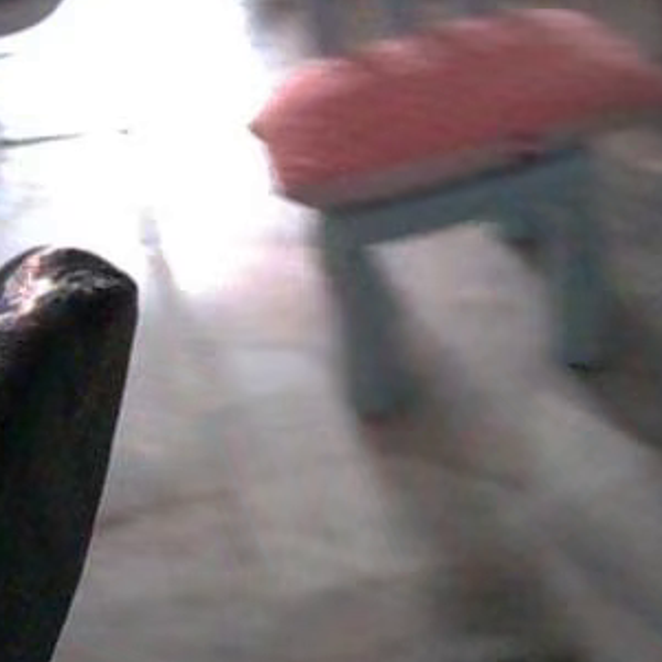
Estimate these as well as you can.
The estimate for the length of the pillow near (460, 100) is 39 centimeters.
